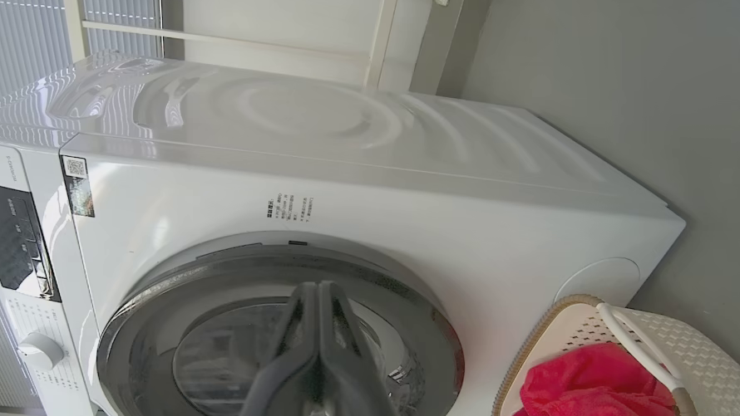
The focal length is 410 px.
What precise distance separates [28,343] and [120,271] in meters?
0.194

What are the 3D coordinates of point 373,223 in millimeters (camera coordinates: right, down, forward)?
(2, 17, 438)

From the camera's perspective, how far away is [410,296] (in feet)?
1.435

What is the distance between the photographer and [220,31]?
1.103 metres

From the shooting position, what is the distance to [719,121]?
0.494 meters

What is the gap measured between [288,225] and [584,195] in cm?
32.3

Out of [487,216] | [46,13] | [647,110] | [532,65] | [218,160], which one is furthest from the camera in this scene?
[46,13]

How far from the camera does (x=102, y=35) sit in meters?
1.070

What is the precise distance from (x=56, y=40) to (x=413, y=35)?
40.74 inches

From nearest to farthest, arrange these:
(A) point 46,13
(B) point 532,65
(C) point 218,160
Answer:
(C) point 218,160, (B) point 532,65, (A) point 46,13

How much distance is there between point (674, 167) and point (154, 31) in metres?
1.201

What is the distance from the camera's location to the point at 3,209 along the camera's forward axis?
1.199ft

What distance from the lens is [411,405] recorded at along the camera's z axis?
0.553 m

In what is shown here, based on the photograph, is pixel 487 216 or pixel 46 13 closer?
pixel 487 216

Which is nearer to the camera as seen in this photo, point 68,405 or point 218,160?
point 218,160

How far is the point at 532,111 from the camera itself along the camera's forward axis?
831 mm

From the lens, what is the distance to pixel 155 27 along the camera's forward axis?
1.104m

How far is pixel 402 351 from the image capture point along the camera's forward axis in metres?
0.505

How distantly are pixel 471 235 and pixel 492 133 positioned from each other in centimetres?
21.0

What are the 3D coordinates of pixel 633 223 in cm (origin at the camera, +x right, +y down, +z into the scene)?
(28.5, 1.8, 48.9)

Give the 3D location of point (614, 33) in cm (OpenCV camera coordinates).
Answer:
(35.5, -25.6, 66.0)

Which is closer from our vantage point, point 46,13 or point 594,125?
point 594,125

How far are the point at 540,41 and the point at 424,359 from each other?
65.2 cm
